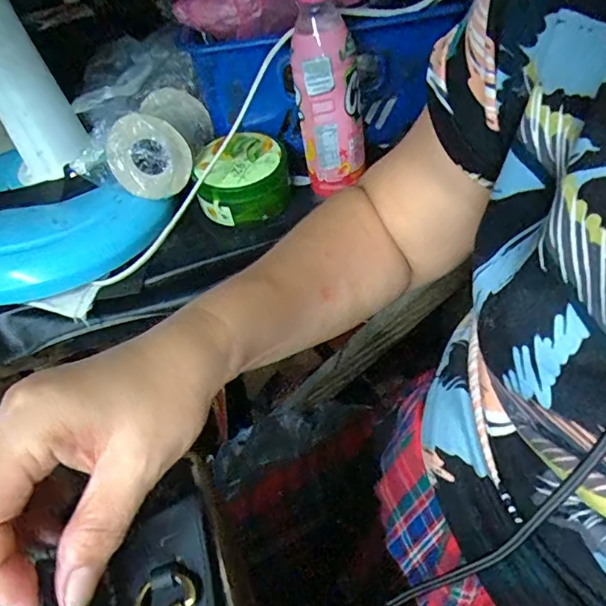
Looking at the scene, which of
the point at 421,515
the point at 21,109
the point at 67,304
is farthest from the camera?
the point at 21,109

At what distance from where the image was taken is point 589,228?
19.4 centimetres

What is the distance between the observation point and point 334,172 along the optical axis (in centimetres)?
52.4

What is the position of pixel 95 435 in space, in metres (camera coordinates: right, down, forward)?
(-0.077, 0.049, 0.187)

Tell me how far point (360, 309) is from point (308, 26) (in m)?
0.273

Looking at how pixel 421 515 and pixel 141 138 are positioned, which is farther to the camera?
pixel 141 138

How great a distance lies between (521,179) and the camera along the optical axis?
0.222 metres

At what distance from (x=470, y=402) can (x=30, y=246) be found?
0.424 m

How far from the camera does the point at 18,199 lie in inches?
22.62

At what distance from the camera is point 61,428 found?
17.8 centimetres

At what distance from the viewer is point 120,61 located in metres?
0.635

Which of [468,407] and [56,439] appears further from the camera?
[468,407]

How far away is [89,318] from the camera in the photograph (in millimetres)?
508

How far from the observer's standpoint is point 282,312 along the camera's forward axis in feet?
0.904

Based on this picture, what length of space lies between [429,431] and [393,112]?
396 millimetres

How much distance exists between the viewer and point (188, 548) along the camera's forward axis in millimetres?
212

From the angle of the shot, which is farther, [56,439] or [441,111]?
[441,111]

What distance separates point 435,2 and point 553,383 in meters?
0.448

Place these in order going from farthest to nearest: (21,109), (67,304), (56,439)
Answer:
1. (21,109)
2. (67,304)
3. (56,439)

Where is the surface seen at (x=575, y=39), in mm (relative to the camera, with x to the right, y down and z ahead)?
(102, -99, 188)

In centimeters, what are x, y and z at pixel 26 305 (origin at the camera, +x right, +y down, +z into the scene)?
(-27.3, 0.3, 49.6)

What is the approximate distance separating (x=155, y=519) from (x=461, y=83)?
0.252 metres

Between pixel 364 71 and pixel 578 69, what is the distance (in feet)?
1.182
